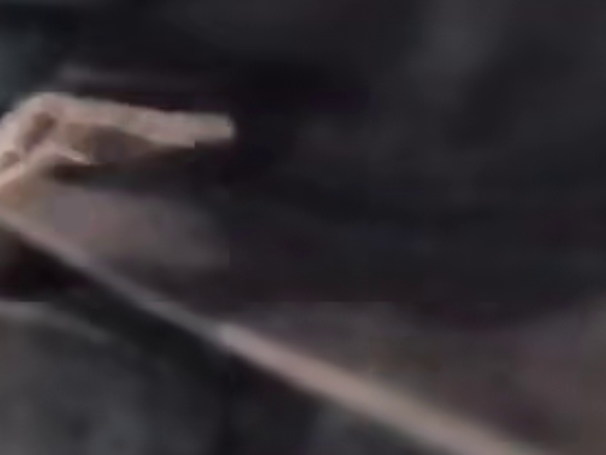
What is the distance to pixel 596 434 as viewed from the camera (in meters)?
0.07

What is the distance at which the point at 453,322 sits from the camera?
79mm

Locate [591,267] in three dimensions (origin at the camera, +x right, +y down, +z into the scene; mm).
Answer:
(31, 5, 82)

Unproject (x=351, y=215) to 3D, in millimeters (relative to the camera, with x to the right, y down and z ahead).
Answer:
(6, -1, 91)

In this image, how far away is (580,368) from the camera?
0.07 metres

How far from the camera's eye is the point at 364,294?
0.271 ft

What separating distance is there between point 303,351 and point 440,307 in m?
0.02

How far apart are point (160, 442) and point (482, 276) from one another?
4.2 centimetres

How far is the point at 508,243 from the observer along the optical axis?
3.38 inches

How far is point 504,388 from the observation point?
7.1cm

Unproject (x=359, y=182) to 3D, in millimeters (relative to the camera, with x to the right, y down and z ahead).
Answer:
(7, -6, 92)

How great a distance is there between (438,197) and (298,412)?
33mm

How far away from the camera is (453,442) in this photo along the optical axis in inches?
2.66

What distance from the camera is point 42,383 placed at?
0.246 ft

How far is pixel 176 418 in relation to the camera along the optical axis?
0.260 ft
